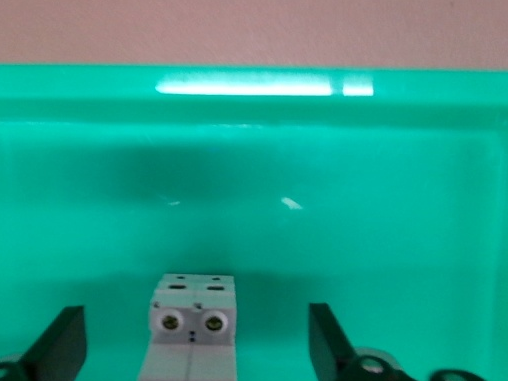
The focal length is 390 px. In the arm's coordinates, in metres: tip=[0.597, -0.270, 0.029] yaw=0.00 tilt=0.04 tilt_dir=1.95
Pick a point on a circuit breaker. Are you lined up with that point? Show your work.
Circuit breaker: at (191, 351)
Spot straight below the gripper: (196, 312)
Offset right in the picture ~ -0.002 m
Offset up in the picture ~ -0.011 m
Picture right, in the arm's axes = (cos(yaw), sin(yaw)) = (cos(0.00), sin(0.00)) = (1.000, 0.000)
Picture up, in the arm's axes = (-sin(yaw), cos(yaw)) = (0.000, 1.000)
Move = offset right * picture right + offset up * picture up = -0.002 * (1.000, 0.000) + (-0.011) * (0.000, 1.000) = (-0.002, -0.011) m
New position = tip + move = (0.597, -0.270) + (-0.002, -0.011) = (0.595, -0.281) m
Distance to move = sqrt((-0.002)**2 + (-0.011)**2) = 0.011 m
Lined up (within 0.02 m)? 0.011 < 0.02, so yes
